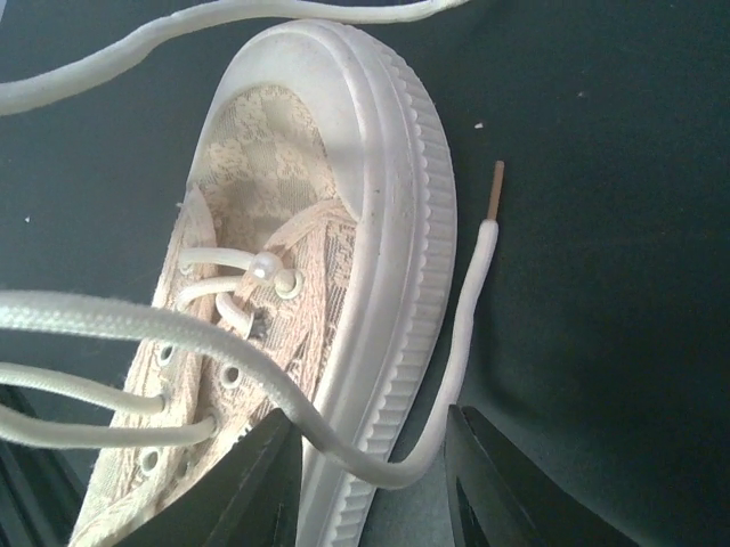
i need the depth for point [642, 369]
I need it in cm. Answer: Maybe 11.6 cm.
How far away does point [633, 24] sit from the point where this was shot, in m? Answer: The camera is 0.130 m from point [633, 24].
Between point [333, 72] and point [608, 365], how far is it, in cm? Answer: Just about 11.2 cm.
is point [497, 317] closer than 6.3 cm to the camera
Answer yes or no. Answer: No.
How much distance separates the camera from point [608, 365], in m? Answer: Approximately 0.121 m.
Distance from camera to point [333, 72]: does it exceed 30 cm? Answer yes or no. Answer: No.
